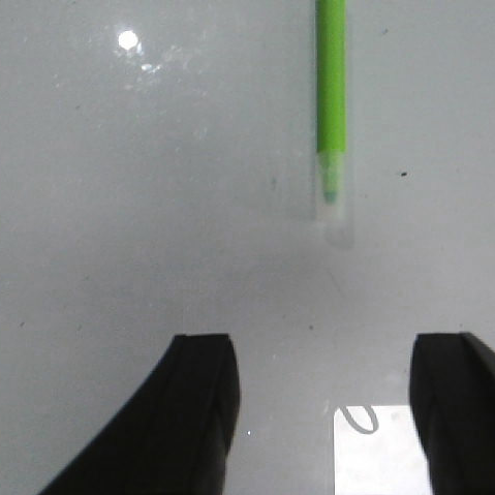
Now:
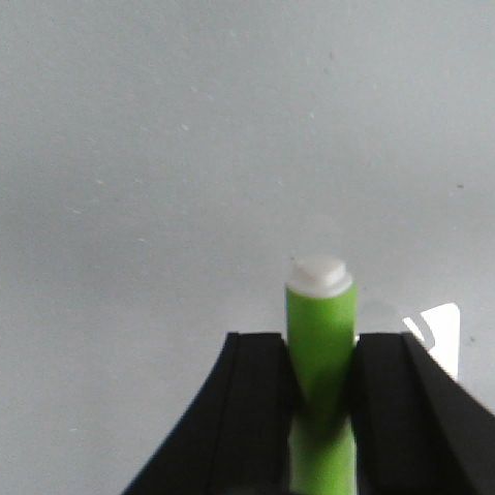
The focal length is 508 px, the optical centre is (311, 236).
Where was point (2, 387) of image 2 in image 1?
[109, 68]
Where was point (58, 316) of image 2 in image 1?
[146, 28]
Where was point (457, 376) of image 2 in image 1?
[373, 62]
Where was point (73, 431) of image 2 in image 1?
[149, 95]
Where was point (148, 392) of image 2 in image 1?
[195, 72]
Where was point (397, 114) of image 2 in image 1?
out of view
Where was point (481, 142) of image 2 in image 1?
out of view
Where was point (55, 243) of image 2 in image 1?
out of view
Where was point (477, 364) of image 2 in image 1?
[384, 55]
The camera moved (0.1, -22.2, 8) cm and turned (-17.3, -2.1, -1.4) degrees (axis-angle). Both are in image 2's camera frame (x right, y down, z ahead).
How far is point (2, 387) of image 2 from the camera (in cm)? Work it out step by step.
Match in image 1: (109, 68)
Lens distortion: small
With the camera's turn undone = (109, 68) rotated by (17.3, 2.1, 1.4) degrees = (105, -129)
Disparity in y = -129 − 387 = -516 px
Pixels from centre = -129 − 236 = -365 px
Depth = (focal length × move down − pixels from centre × move ahead) ÷ disparity = (508 × (-22.2) − (-365) × 8) ÷ (-516) = (-11277.6 − (-2920)) ÷ (-516) = -8357.6 ÷ (-516) = 16.2 cm
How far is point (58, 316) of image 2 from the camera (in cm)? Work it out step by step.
Match in image 1: (146, 28)
Lens distortion: small
With the camera's turn undone = (146, 28) rotated by (17.3, 2.1, 1.4) degrees = (144, -184)
Disparity in y = -184 − 316 = -500 px
Pixels from centre = -184 − 236 = -420 px
Depth = (focal length × move down − pixels from centre × move ahead) ÷ disparity = (508 × (-22.2) − (-420) × 8) ÷ (-500) = (-11277.6 − (-3360)) ÷ (-500) = -7917.6 ÷ (-500) = 15.8 cm
